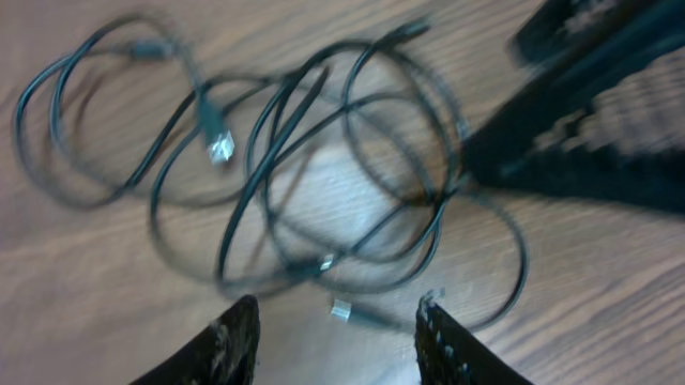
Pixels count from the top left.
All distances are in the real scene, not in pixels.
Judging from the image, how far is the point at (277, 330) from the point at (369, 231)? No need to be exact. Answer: about 10 cm
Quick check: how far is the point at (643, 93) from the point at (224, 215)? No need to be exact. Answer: about 35 cm
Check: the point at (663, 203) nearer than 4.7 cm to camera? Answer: no
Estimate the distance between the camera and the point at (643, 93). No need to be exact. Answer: about 28 cm
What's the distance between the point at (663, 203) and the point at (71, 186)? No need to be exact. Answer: about 33 cm
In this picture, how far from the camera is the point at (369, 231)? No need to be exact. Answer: about 26 cm
